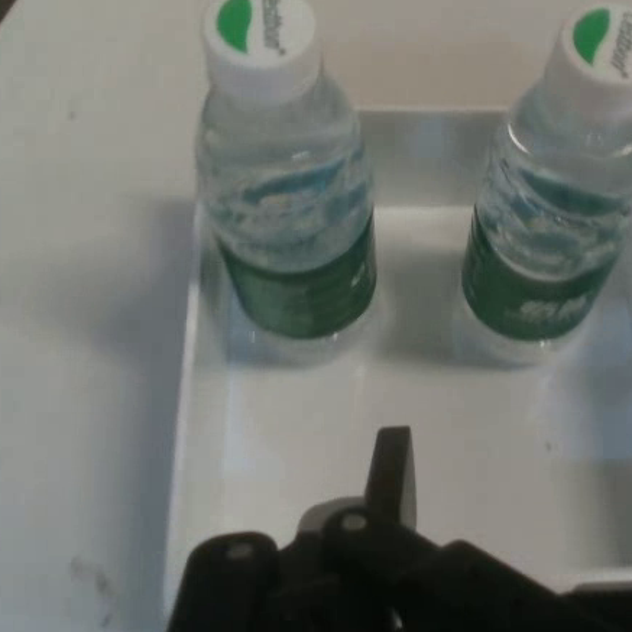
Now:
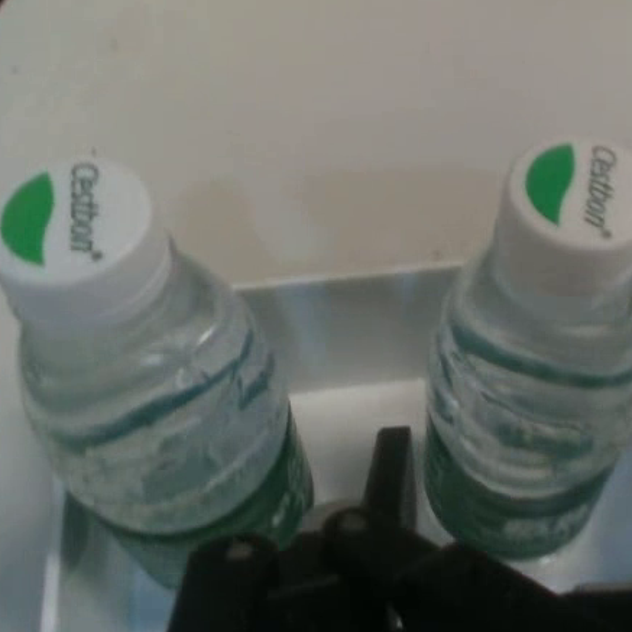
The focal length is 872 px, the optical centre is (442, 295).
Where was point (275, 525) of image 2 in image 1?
[353, 285]
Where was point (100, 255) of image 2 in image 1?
[284, 51]
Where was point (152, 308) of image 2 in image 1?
[306, 96]
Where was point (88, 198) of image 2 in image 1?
[275, 12]
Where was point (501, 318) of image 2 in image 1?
[542, 136]
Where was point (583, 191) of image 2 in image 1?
[612, 43]
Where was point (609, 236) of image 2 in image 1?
[626, 76]
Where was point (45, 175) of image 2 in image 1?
out of view
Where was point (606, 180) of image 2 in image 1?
[630, 37]
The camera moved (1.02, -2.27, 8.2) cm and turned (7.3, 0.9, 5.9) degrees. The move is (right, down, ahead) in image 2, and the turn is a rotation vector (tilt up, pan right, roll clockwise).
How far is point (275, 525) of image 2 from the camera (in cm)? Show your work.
Match in image 1: (353, 285)
Lens distortion: small
Corrected for the turn = (353, 285) rotated by (-7.3, -0.9, -5.9) degrees = (344, 406)
Disparity in y = 406 − 525 = -119 px
Pixels from centre = 406 − 295 = 111 px
Depth = (focal length × move down − pixels from centre × move ahead) ÷ disparity = (872 × (-2.27) − 111 × 8.2) ÷ (-119) = (-1979.44 − 910.2) ÷ (-119) = -2889.64 ÷ (-119) = 24.3 cm
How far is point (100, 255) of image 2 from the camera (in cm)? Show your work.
Match in image 1: (284, 51)
Lens distortion: small
Corrected for the turn = (284, 51) rotated by (-7.3, -0.9, -5.9) degrees = (256, 184)
Disparity in x = 256 − 100 = 156 px
Pixels from centre = 256 − 442 = -186 px
Depth = (focal length × move right − pixels from centre × move ahead) ÷ disparity = (872 × 1.02 − (-186) × 8.2) ÷ 156 = (889.44 − (-1525.2)) ÷ 156 = 2414.64 ÷ 156 = 15.5 cm
